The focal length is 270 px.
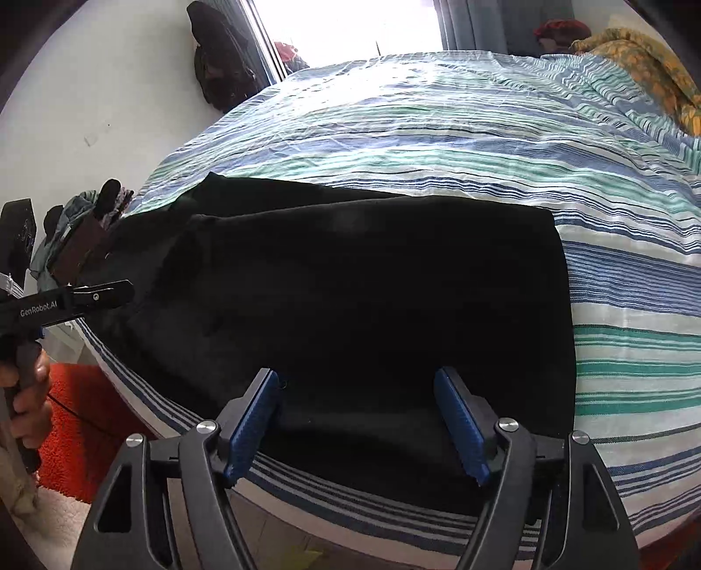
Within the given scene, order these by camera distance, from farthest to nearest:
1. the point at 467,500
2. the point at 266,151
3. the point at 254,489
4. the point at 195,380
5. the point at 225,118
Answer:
the point at 225,118, the point at 266,151, the point at 195,380, the point at 254,489, the point at 467,500

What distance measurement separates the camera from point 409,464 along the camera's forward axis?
0.10 metres

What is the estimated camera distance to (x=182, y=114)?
154.0 cm

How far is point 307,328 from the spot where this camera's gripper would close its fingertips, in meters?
0.04

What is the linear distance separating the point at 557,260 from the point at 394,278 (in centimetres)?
9.8

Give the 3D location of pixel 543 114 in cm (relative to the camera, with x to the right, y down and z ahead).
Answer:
(33.8, -33.2, 30.1)

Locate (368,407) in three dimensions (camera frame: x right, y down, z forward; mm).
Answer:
(7, 49, 118)

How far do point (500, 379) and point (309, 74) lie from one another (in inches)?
66.77

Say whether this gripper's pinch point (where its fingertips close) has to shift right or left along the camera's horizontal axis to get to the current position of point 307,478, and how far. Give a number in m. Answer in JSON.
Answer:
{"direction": "left", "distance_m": 0.024}

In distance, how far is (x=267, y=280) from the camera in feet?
0.53

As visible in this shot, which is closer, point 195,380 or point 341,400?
point 341,400

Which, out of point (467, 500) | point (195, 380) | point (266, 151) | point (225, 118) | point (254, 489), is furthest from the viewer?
point (225, 118)

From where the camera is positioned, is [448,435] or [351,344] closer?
[448,435]

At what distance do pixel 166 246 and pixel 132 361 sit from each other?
13.4 cm

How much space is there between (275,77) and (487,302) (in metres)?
3.06

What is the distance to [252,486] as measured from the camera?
0.365 feet

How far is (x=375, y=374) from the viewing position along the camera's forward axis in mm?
125

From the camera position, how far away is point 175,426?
139 millimetres

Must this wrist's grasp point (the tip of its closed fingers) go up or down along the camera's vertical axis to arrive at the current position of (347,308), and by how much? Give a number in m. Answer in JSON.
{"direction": "up", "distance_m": 0.033}

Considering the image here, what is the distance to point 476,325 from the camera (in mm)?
121

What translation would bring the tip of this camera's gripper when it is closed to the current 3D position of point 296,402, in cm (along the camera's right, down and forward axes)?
(-2.9, 1.4, -0.3)

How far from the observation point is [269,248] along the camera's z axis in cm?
16.9

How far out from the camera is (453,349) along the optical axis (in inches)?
4.75

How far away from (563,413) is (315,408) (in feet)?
0.40

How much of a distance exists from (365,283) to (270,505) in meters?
0.13

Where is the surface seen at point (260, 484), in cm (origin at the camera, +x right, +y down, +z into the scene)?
(-4.9, 9.6, 11.2)

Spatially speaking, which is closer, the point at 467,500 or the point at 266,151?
the point at 467,500
